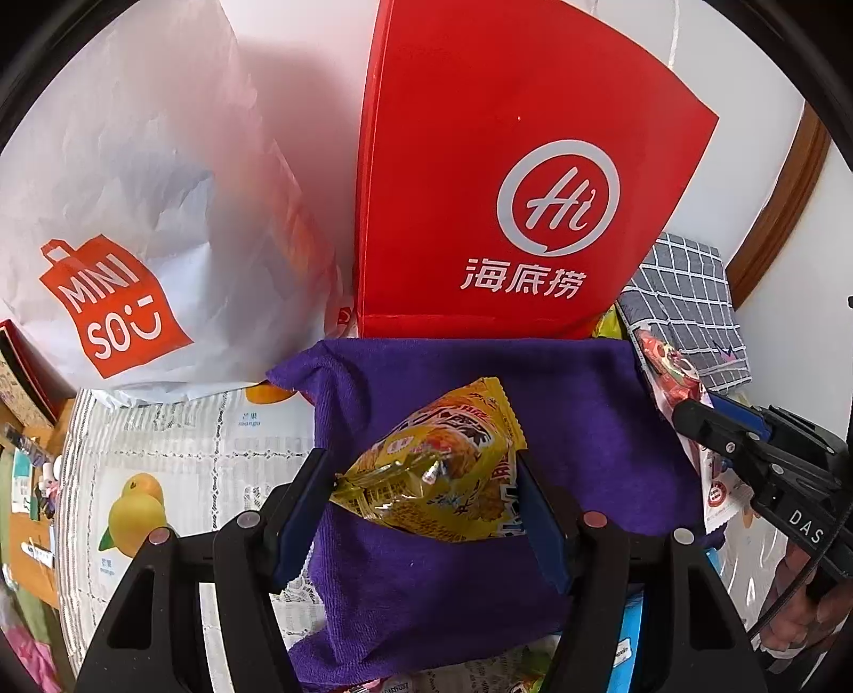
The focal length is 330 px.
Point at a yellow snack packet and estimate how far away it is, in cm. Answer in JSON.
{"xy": [440, 477], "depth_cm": 9.1}
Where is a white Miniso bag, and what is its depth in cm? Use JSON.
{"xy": [164, 258], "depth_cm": 10.8}
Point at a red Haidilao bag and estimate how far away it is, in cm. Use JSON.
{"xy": [528, 155], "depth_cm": 13.6}
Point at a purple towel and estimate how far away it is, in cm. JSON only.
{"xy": [407, 602], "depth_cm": 15.6}
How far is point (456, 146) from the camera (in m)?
0.130
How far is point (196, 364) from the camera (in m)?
0.166
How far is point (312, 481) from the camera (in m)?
0.095
